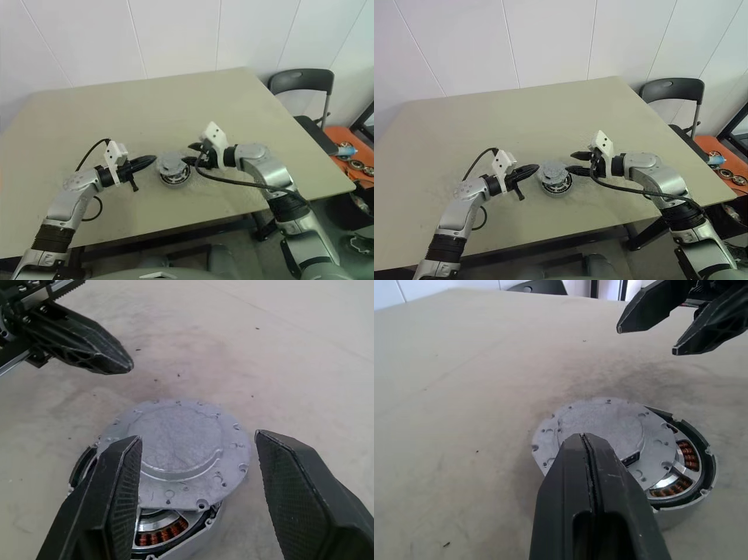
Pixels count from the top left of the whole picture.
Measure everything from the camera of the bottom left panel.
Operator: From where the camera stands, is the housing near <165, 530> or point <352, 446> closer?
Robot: housing near <165, 530>
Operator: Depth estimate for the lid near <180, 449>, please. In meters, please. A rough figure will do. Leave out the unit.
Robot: 0.14
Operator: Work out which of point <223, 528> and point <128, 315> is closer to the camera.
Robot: point <223, 528>
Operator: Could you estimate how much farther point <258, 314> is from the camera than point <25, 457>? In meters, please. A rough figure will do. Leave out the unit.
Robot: 0.12
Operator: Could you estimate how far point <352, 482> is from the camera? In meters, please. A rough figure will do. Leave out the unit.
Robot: 0.18
